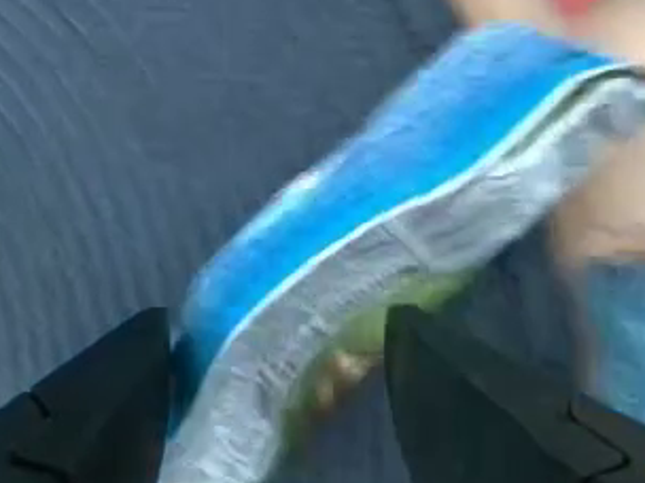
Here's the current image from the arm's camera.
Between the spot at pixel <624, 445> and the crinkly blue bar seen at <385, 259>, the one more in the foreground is the spot at pixel <624, 445>.
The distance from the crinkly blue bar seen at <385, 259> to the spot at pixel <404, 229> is 0.6 centimeters.
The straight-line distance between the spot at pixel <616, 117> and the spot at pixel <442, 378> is 4.7 centimeters.
